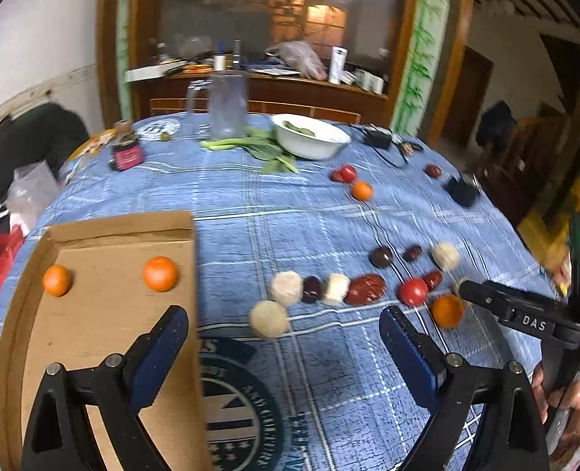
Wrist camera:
What's the depth to the spot at pixel column 224, row 441?
[1] 26.9cm
[2] 12.4cm
Answer: 2
Work out how far the spot at pixel column 395, row 76 is from the camera's viewpoint.
[1] 238.0cm
[2] 137.1cm
[3] 45.5cm
[4] 79.0cm
Answer: 4
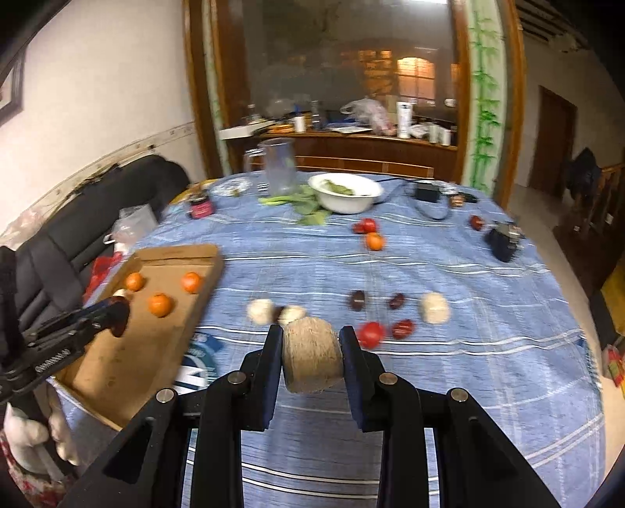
What's the depth to the spot at pixel column 159, row 378?
[1] 19.5cm
[2] 41.8cm
Answer: 1
Work out how far the spot at pixel column 252, row 87 is from the camera's viewpoint.
[1] 111.1cm
[2] 168.6cm
Answer: 1
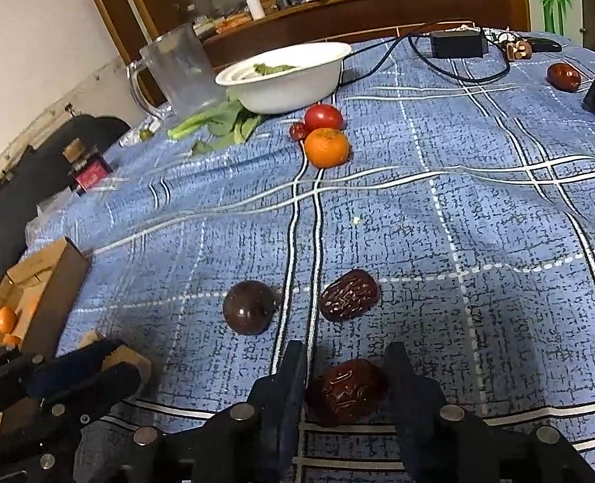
What's the depth to the spot at pixel column 511, row 375?
[1] 5.6cm
[2] 28.7cm
[3] 9.6cm
[4] 16.6cm
Answer: 3
Work out how far the spot at pixel column 128, row 281 is from the camera's viewpoint.
[1] 23.2cm
[2] 12.9cm
Answer: 1
